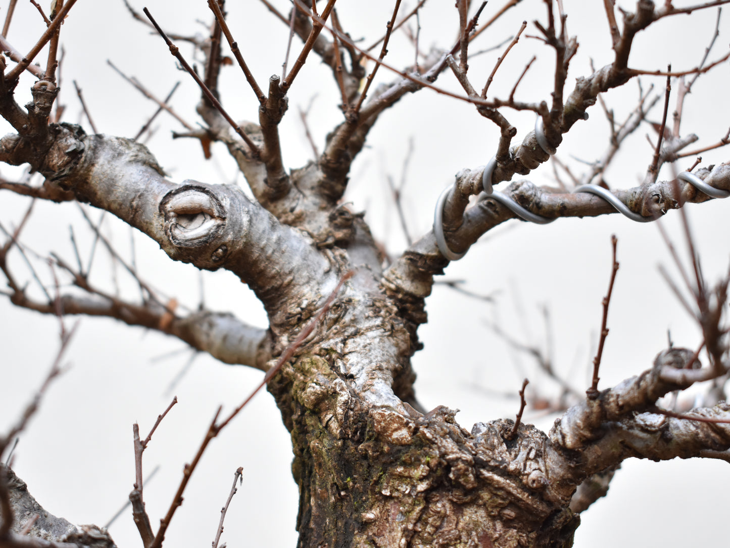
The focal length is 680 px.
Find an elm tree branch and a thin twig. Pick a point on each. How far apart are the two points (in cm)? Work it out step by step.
Elm tree branch: at (203, 86), depth ≈ 22.2 cm
Thin twig: at (603, 324), depth ≈ 16.9 cm
Difference in the image plane ≈ 13.4 cm
Depth difference = 22.2 - 16.9 = 5.3 cm
Straight-line distance = sqrt(difference in the image plane^2 + depth difference^2) = sqrt(13.4^2 + 5.3^2) = 14.4 cm
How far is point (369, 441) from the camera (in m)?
0.216
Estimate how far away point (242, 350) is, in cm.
30.5
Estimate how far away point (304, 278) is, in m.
0.262
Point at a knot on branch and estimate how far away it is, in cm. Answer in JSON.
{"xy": [193, 218], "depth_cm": 22.8}
